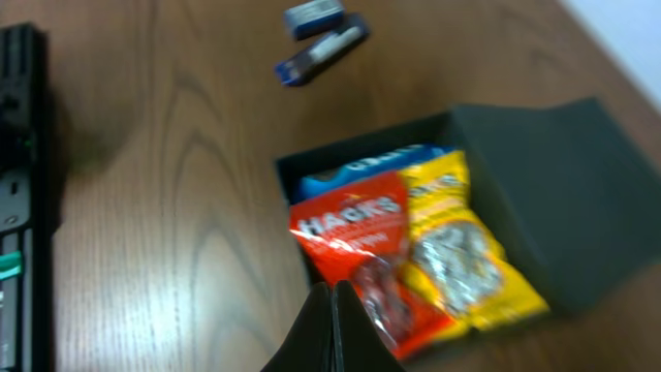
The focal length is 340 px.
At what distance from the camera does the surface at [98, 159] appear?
Depth: 15.3 inches.
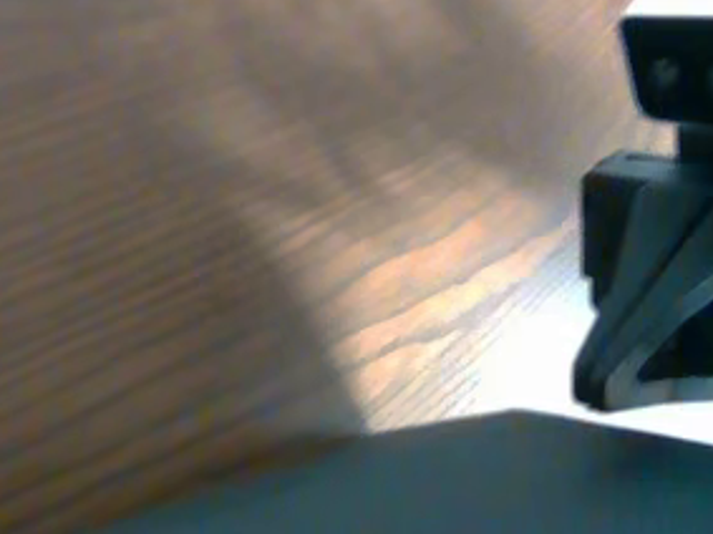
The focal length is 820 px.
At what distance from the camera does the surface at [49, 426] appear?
Depth: 10.4 inches.
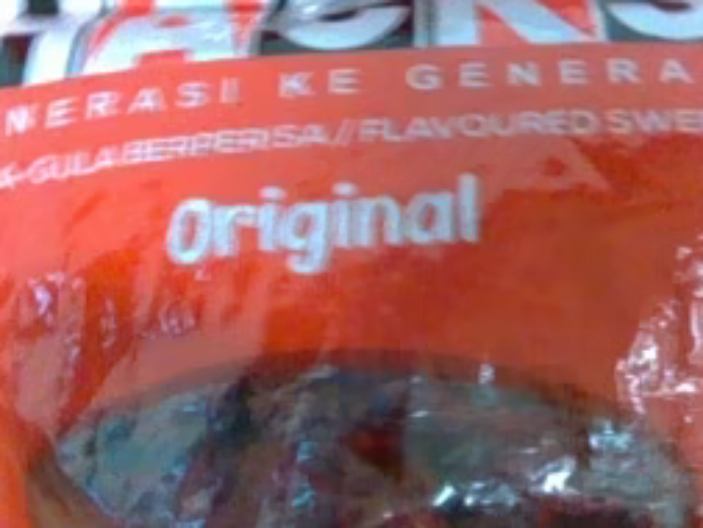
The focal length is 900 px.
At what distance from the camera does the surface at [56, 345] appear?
Depth: 3.6 inches.
